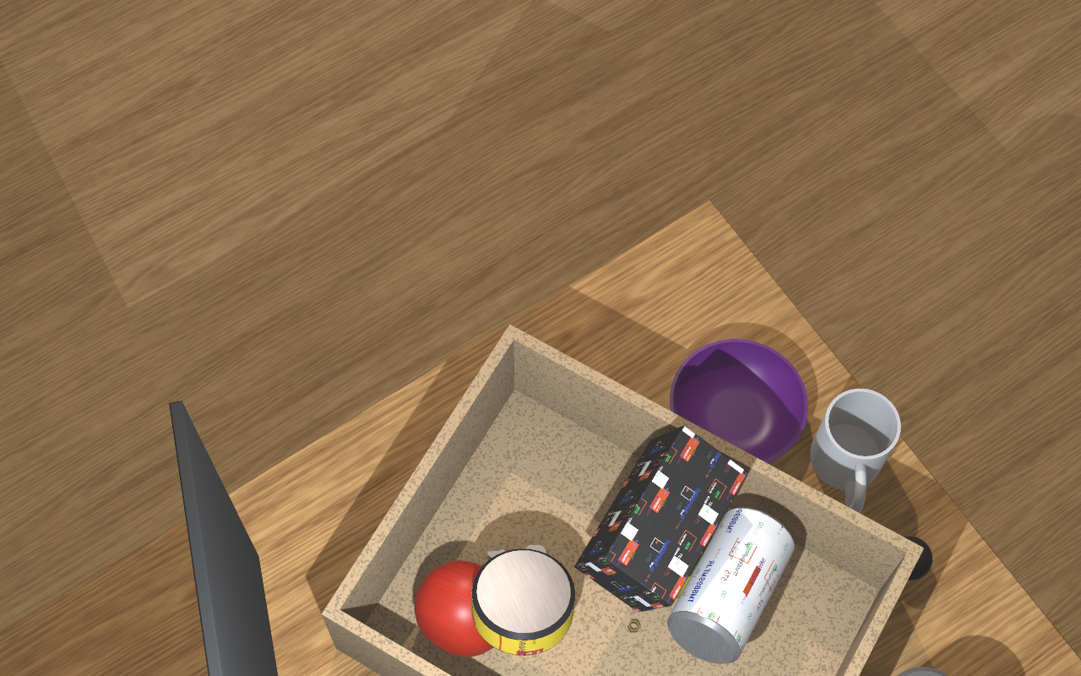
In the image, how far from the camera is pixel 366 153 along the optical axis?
272.4 cm

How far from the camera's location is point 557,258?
2.653m

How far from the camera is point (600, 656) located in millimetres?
1490

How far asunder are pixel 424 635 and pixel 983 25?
1790 mm

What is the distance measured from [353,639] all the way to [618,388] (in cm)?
30.8

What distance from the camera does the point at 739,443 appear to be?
5.152 ft

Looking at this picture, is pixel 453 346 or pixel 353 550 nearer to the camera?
pixel 353 550

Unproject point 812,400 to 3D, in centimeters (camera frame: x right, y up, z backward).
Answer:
(25.5, -5.8, -159.3)

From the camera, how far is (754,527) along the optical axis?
4.680 feet

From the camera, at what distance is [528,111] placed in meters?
2.758

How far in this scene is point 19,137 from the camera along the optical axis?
2729 millimetres

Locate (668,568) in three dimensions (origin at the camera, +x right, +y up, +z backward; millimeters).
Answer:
(103, -185, -1364)

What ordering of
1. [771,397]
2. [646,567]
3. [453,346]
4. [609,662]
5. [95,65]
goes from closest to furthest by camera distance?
[646,567]
[609,662]
[771,397]
[453,346]
[95,65]

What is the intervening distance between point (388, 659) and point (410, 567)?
0.139 meters

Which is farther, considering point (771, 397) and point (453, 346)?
point (453, 346)

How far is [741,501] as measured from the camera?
1518mm

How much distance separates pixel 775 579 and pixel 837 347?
1216 millimetres

